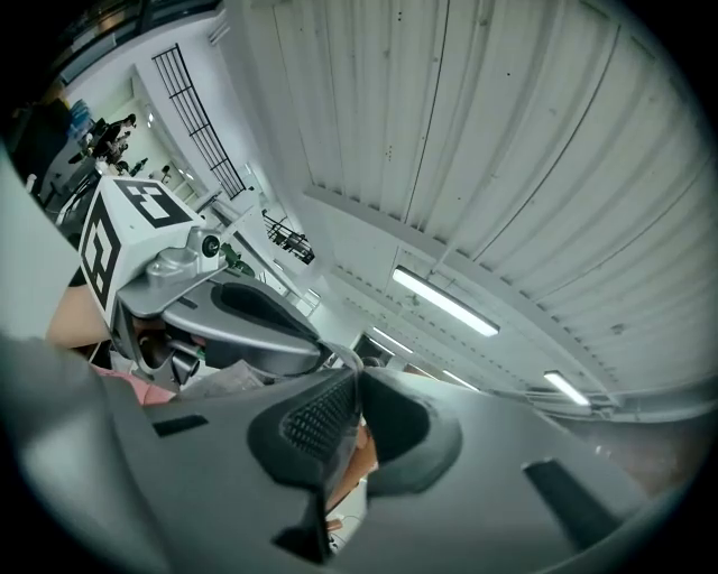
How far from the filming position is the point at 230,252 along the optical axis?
3.434ft

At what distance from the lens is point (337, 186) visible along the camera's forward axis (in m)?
1.55

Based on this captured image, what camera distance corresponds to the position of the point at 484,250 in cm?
114.0

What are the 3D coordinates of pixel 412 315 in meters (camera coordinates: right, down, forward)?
(0.919, 0.504, 2.888)

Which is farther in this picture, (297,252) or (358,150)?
(297,252)

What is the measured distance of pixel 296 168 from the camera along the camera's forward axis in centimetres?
148.3

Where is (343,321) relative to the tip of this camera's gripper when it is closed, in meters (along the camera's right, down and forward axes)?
(-0.441, 0.873, 4.397)

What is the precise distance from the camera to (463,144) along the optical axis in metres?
0.68

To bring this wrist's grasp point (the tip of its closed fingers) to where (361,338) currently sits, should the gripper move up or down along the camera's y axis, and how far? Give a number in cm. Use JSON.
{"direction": "down", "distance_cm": 138.2}

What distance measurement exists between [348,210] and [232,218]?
3.243 ft

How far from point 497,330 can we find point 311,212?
95.28 inches

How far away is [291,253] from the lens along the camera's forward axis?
578.9 centimetres

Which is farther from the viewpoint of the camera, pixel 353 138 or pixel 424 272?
pixel 424 272

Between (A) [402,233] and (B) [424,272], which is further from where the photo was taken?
(B) [424,272]

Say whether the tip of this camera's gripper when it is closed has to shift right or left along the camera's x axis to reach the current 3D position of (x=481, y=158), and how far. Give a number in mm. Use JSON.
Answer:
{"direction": "right", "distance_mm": 688}

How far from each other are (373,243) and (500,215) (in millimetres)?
1376

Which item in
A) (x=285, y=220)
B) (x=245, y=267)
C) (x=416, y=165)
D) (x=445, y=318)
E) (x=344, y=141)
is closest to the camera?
(x=416, y=165)

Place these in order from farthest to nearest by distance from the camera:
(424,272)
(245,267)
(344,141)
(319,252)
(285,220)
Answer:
1. (285,220)
2. (319,252)
3. (424,272)
4. (245,267)
5. (344,141)

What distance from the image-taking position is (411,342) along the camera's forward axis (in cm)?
387.9

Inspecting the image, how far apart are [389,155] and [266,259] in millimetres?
1196

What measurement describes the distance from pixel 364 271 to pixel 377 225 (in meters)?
1.38

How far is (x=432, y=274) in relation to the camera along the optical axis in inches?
54.52

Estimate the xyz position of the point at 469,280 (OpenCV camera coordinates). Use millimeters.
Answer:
(890, -52, 1235)

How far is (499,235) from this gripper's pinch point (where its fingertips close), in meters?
1.37

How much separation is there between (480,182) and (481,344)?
8.030 ft

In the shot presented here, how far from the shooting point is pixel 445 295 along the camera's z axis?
4.498 ft

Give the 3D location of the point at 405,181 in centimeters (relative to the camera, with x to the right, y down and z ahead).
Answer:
(33.4, -78.7, 110.6)
